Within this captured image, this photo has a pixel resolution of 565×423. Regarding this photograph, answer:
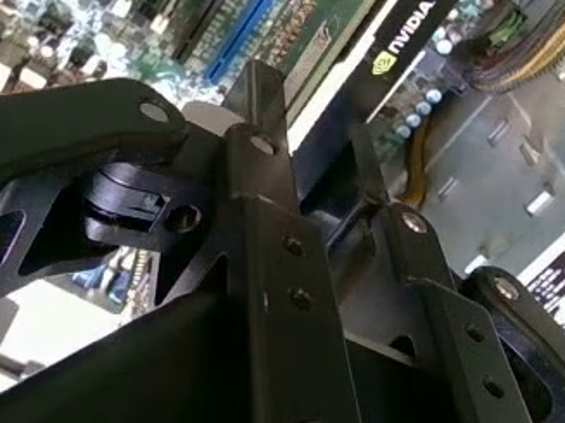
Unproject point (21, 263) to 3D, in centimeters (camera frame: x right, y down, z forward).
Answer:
(-3.9, 0.8, 10.2)

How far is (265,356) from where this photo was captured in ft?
0.238

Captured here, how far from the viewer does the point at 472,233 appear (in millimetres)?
310

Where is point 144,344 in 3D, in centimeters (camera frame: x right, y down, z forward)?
(-1.5, 1.4, 7.5)

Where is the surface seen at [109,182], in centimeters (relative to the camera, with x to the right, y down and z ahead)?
(-2.7, -0.5, 10.6)

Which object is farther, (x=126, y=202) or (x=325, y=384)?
(x=126, y=202)

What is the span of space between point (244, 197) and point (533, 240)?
20.2 cm

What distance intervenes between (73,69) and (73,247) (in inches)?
11.18

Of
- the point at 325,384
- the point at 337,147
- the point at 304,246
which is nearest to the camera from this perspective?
the point at 325,384

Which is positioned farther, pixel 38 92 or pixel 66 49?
pixel 66 49

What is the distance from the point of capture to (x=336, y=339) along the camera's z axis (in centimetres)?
8.1

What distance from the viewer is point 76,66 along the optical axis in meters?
0.365

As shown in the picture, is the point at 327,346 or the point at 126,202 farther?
the point at 126,202

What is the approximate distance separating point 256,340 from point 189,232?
4.6cm

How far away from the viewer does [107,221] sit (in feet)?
0.368

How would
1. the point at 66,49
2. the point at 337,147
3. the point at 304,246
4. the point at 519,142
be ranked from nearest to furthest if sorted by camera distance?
the point at 304,246 < the point at 337,147 < the point at 519,142 < the point at 66,49

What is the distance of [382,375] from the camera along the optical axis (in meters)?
0.089

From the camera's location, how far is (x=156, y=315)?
0.081m

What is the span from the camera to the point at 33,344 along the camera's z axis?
0.508 meters

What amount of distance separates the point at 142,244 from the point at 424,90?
28.6cm

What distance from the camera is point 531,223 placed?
278 mm

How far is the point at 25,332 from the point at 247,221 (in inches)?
17.90
